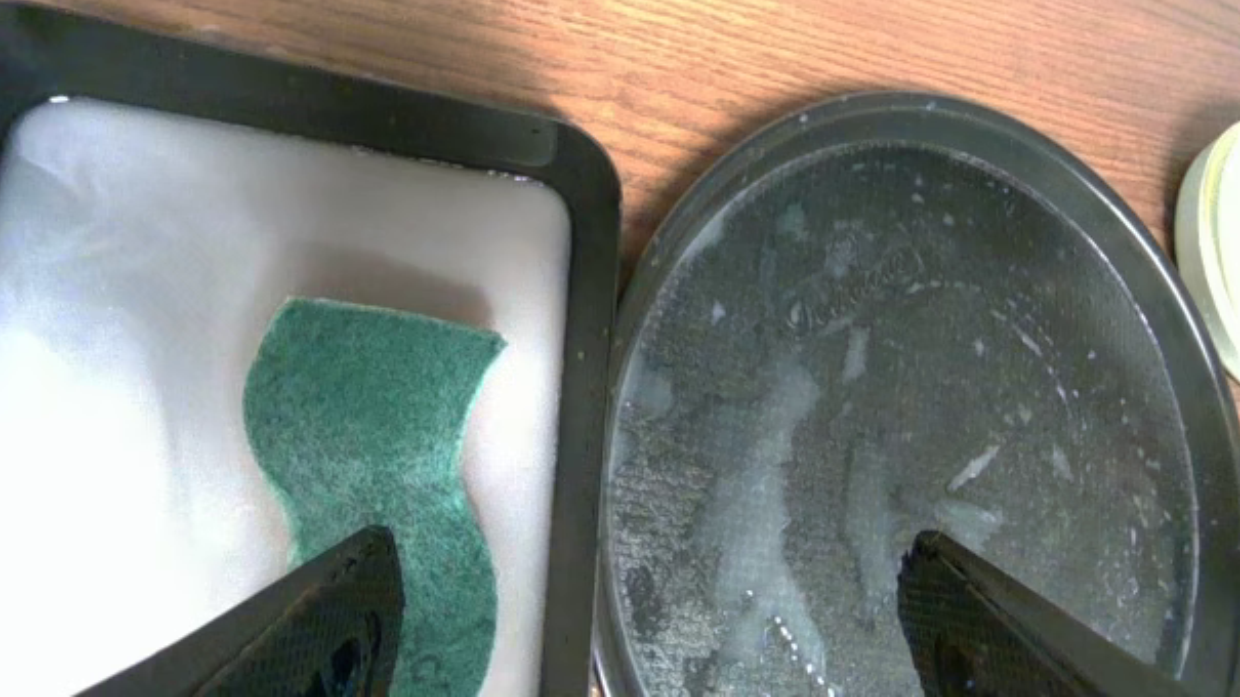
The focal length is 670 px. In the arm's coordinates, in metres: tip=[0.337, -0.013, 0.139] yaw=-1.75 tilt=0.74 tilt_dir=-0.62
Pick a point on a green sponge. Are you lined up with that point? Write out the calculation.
Green sponge: pixel (367, 372)
Where the gripper would land if lowered vertically: (495, 505)
Gap right in the image ~ -0.043 m
Gap up in the image ~ 0.039 m
Image right, in the arm's axes = (cos(yaw), sin(yaw)) = (cos(-1.75), sin(-1.75)) = (-0.178, -0.984)
Image up, in the arm's axes = (-sin(yaw), cos(yaw)) = (0.984, -0.178)
Move = gap right * image right + gap up * image up = -0.043 * (-0.178, -0.984) + 0.039 * (0.984, -0.178) = (0.046, 0.035) m
New position = tip + move = (0.337, -0.013) + (0.046, 0.035) = (0.383, 0.022) m
Length of the move = sqrt(0.046**2 + 0.035**2) = 0.058 m
Lined up (within 0.02 m)? 0.058 >= 0.02, so no
